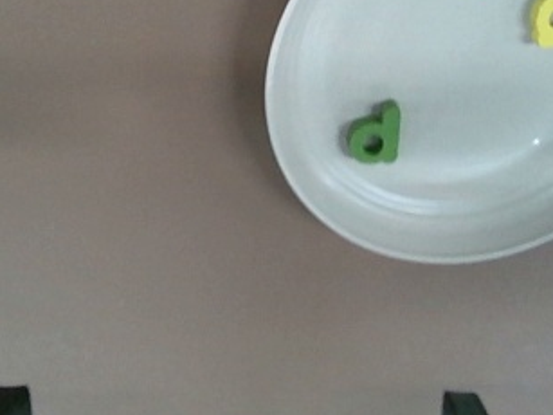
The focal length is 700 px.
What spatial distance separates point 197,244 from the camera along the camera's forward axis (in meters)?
0.378

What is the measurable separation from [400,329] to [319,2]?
219 mm

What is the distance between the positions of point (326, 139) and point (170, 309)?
5.56 inches

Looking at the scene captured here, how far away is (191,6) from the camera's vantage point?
0.300m

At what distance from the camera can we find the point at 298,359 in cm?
43.7

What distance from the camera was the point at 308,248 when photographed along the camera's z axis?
38.5cm

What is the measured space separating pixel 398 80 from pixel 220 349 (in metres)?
0.198

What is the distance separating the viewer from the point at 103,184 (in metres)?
0.352

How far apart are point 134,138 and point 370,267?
0.151 m

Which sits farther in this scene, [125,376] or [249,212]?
[125,376]

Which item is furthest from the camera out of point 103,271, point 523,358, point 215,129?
point 523,358

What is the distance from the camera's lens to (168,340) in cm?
41.8

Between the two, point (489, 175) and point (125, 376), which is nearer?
point (489, 175)

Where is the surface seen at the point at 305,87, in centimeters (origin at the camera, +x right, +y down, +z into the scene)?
(1.3, -5.5, 31.5)

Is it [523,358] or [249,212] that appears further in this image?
[523,358]

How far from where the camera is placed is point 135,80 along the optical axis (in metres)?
0.319

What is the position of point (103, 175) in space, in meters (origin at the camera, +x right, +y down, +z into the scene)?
(-0.086, -0.016, 0.349)

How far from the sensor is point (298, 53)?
301 millimetres

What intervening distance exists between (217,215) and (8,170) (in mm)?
106

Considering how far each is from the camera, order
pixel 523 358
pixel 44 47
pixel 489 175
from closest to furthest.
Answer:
pixel 44 47
pixel 489 175
pixel 523 358

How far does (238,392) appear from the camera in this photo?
450 millimetres

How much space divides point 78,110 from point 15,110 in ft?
0.095

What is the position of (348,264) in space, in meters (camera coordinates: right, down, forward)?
(0.040, 0.031, 0.394)
